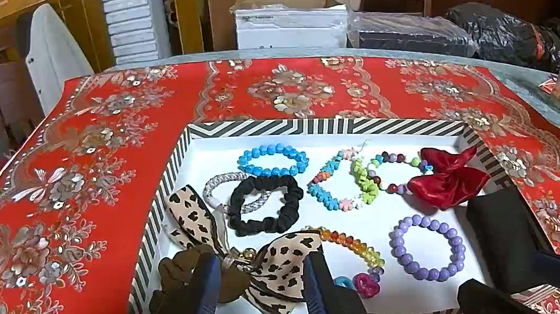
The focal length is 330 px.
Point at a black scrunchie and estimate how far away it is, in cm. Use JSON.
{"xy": [257, 183], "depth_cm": 29.9}
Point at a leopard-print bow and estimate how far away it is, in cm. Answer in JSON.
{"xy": [276, 267], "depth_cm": 21.6}
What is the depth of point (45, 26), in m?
0.834
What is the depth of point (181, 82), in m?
0.537
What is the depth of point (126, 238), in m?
0.280
